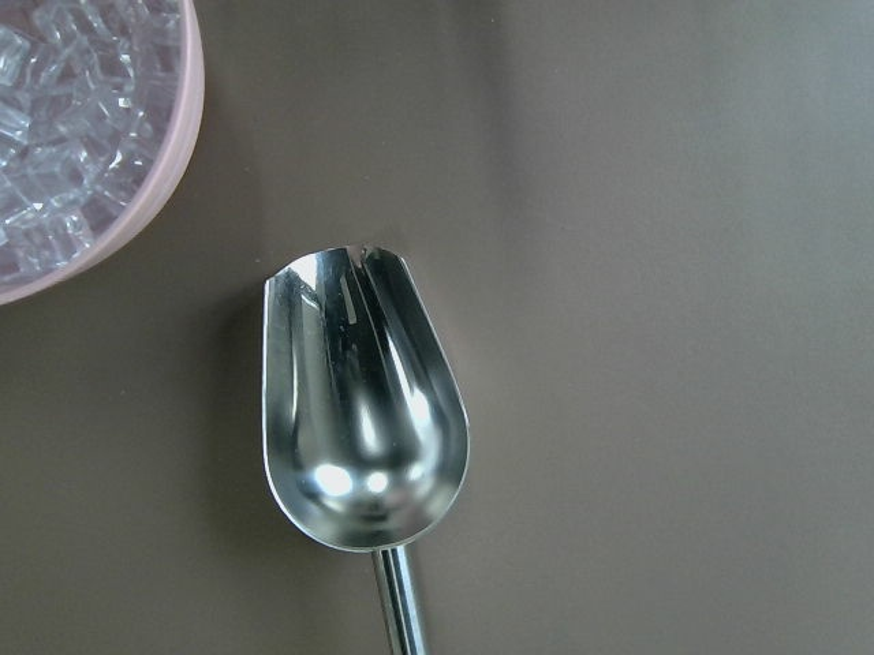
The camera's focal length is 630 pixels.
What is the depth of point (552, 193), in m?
0.336
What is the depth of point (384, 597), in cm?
31.1
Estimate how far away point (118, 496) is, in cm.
33.8
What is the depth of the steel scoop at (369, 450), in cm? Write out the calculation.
Physical span ≈ 9.8 cm
Edges: (264, 450), (467, 450)
Span in pixels = 467 − 264 = 203 px
Depth = focal length × physical span ÷ span in pixels = 630 × 9.8 ÷ 203 = 30.4 cm
